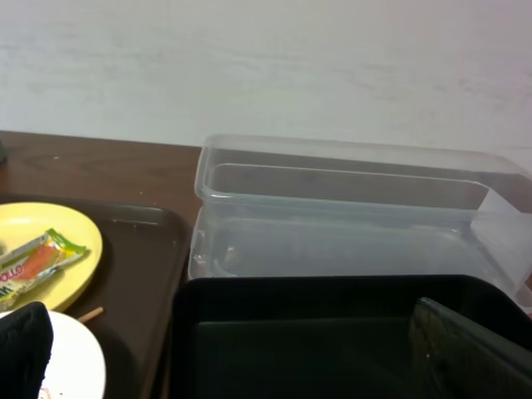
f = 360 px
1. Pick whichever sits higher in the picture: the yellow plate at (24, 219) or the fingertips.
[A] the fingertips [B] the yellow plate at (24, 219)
[B] the yellow plate at (24, 219)
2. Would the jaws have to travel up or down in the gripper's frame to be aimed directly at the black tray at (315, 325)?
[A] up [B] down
[B] down
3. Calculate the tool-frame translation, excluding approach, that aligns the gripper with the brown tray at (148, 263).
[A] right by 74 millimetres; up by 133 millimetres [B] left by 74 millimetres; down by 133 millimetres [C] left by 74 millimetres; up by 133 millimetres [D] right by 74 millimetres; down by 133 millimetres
[B] left by 74 millimetres; down by 133 millimetres
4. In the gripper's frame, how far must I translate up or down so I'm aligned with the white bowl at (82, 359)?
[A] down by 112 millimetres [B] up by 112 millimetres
[A] down by 112 millimetres
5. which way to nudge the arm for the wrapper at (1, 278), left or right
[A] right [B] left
[B] left
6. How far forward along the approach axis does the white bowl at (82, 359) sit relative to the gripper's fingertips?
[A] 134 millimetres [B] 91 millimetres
[B] 91 millimetres
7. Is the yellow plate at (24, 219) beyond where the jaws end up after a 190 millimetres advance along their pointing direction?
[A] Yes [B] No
[A] Yes
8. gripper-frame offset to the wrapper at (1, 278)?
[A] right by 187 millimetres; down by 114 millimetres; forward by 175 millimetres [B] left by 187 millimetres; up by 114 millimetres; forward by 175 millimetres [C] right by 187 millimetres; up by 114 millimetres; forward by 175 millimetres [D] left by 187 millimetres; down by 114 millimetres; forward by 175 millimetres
[D] left by 187 millimetres; down by 114 millimetres; forward by 175 millimetres
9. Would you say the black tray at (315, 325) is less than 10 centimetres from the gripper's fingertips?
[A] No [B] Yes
[A] No
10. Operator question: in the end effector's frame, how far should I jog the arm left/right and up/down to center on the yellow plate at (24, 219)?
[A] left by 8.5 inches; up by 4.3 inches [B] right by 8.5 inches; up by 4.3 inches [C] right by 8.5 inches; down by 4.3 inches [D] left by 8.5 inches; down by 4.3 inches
[D] left by 8.5 inches; down by 4.3 inches
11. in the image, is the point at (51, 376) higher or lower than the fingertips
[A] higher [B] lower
[B] lower
